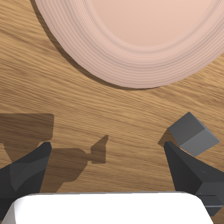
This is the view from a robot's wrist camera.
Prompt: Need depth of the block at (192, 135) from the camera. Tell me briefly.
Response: The block at (192, 135) is at a depth of 8.4 inches.

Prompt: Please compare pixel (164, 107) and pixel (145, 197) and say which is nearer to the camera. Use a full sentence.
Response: When pixel (164, 107) and pixel (145, 197) are compared by distance to the camera, the closer is pixel (145, 197).

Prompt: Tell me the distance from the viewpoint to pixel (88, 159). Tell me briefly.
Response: The scene depth at pixel (88, 159) is 11.8 inches.

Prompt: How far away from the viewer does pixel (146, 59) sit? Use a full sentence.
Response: From where the picture was taken, pixel (146, 59) is about 7.0 inches away.

